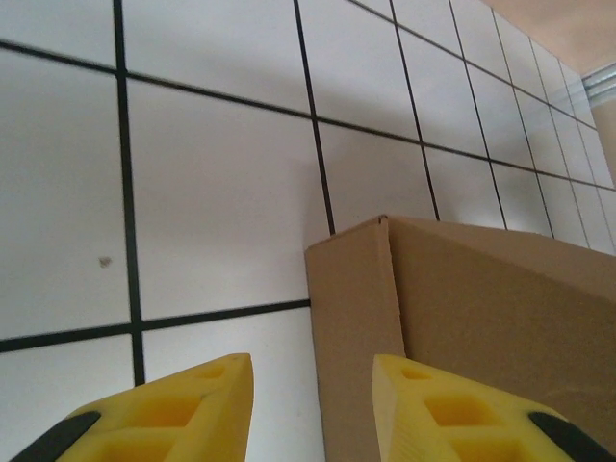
The estimated depth of the spot at (61,363) from the camera is 11.8 cm.
The spot at (363,93) appears at a camera distance of 24.6 cm.
The spot at (530,140) lies at roughly 40.9 cm from the camera.
In this image, the depth of the spot at (28,192) is roughly 12.3 cm.
From the lens, the spot at (290,383) is about 16.5 cm away.
The spot at (28,192) and the spot at (61,363) are 5.6 cm apart.
In the real scene, the spot at (363,93) and the spot at (30,33) are separated by 17.6 cm, point to point.
In this image, the depth of the spot at (44,189) is roughly 12.6 cm.
